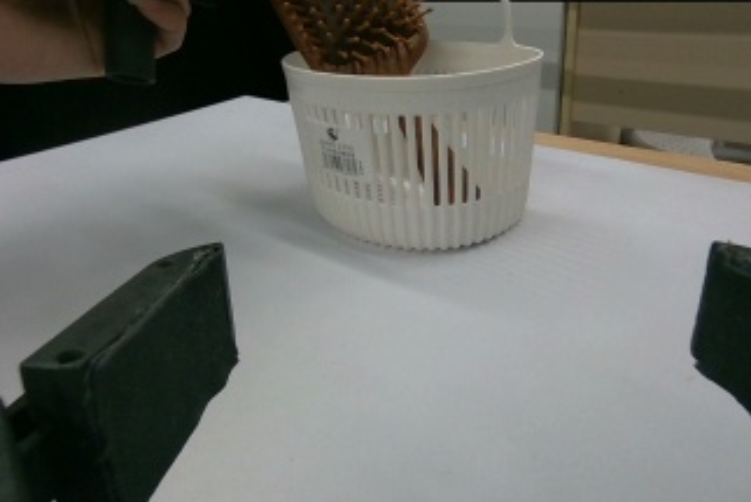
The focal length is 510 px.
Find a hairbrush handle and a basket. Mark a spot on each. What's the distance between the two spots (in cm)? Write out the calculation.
Hairbrush handle: pixel (129, 31), depth ≈ 26.7 cm
Basket: pixel (418, 138), depth ≈ 25.8 cm
Offset in the image plane ≈ 16.4 cm
Depth offset = 26.7 − 25.8 = 0.9 cm
Distance = √(offset in the image plane² + depth offset²) = √(16.4² + 0.9²) = 16.4 cm
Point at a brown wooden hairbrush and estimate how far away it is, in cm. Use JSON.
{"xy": [348, 10], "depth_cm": 28.5}
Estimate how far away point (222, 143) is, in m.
0.500
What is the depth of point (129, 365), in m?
0.067
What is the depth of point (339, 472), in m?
0.169
